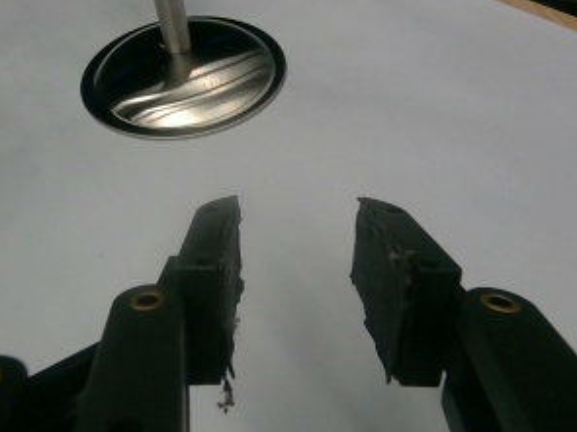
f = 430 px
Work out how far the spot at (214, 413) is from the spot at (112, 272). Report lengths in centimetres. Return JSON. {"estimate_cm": 8.5}
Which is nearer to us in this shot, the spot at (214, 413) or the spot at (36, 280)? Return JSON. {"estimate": "spot at (214, 413)"}
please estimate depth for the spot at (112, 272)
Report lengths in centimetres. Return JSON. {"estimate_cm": 20.3}
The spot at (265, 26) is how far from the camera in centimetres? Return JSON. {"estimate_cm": 34.0}
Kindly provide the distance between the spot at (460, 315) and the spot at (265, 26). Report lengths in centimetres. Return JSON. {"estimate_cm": 31.9}
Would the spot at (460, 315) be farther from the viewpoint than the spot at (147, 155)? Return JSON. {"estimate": false}
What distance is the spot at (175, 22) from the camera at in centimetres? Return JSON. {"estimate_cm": 26.8}
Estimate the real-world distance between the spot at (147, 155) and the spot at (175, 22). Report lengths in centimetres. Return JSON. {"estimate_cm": 9.0}
